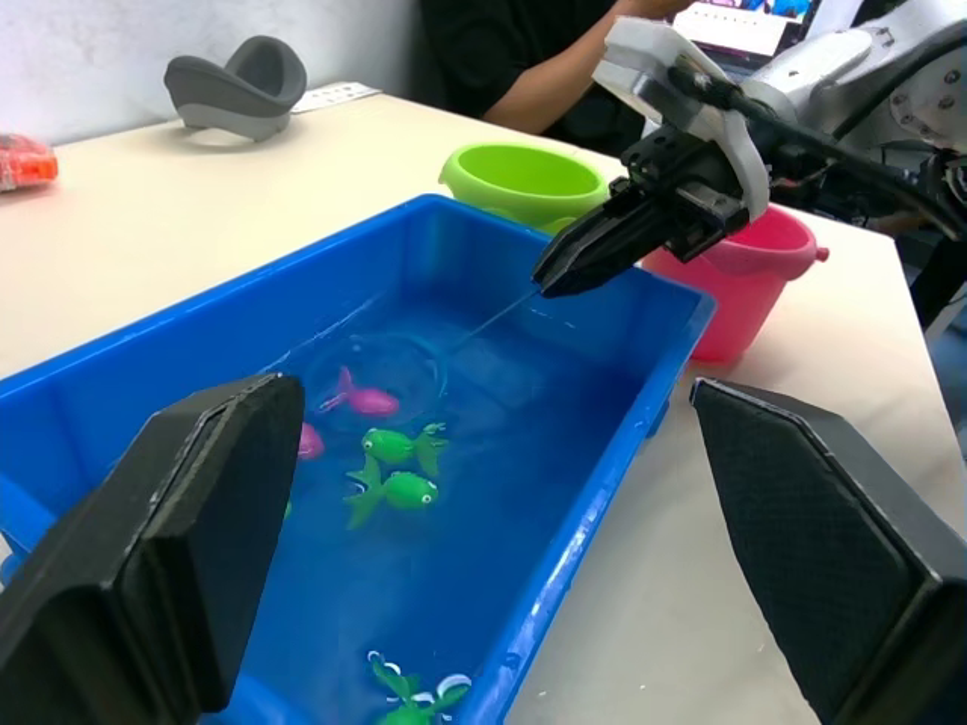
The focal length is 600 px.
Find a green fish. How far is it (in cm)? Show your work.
Location: (408, 491)
Edges: (348, 502), (424, 478)
Size in the image = sqrt((424 - 348)**2 + (502 - 478)**2) = 80 px
Real size ~ 3.6 cm
Distance = focal length * real size / size in the image = 600 * 3.6 / 80 = 27.0 cm
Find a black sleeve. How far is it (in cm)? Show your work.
Location: (475, 38)
Edges: (439, 62), (520, 34)
Size in the image = sqrt((520 - 439)**2 + (62 - 34)**2) = 86 px
Real size ~ 13.4 cm
Distance = focal length * real size / size in the image = 600 * 13.4 / 86 = 93.5 cm
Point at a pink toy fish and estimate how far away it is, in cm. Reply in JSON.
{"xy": [367, 401], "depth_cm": 32.4}
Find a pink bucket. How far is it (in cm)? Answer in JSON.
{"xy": [747, 271], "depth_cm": 35.5}
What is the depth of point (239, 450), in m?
0.07
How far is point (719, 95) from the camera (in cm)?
24.9
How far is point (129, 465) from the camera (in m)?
0.06
